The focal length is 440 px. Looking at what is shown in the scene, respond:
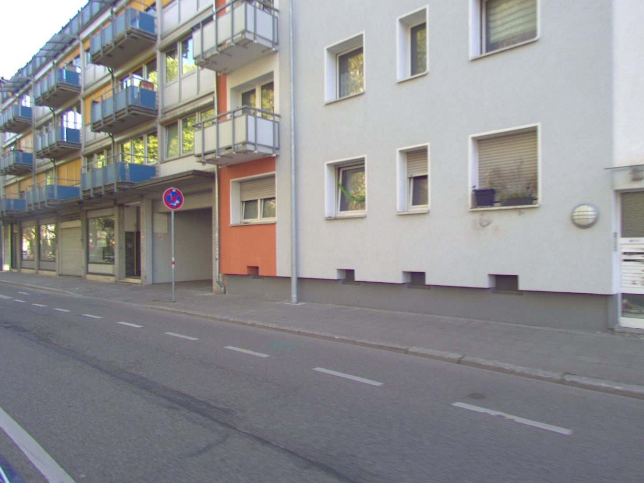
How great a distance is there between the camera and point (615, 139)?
651 centimetres

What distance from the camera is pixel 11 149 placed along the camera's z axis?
108 ft

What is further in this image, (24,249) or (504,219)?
(24,249)

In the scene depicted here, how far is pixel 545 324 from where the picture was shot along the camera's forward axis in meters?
7.29

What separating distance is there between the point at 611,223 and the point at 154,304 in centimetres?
1142

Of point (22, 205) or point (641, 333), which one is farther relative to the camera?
point (22, 205)

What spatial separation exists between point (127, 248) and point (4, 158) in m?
17.1

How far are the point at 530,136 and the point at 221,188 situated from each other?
9.17 m

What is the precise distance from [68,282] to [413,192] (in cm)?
1919

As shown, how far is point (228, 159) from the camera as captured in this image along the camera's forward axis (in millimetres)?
12587

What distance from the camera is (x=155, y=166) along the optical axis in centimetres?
1725

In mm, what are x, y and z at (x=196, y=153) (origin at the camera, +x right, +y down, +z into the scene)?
(-3530, -2417, 12736)

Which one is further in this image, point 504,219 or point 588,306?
point 504,219

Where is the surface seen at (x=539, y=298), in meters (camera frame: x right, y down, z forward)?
(3.76, 0.96, 7.41)

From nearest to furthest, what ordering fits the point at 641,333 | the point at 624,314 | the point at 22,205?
1. the point at 641,333
2. the point at 624,314
3. the point at 22,205

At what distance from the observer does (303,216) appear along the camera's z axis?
1125 centimetres

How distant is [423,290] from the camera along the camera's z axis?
29.5 feet

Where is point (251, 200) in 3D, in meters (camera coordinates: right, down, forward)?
(-2.08, -1.19, 13.35)

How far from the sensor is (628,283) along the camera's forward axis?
675 centimetres

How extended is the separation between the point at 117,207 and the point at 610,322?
61.8ft

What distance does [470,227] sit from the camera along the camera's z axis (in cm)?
812

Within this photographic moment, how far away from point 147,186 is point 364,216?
361 inches

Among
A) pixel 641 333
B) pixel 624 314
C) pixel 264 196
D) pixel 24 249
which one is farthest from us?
pixel 24 249
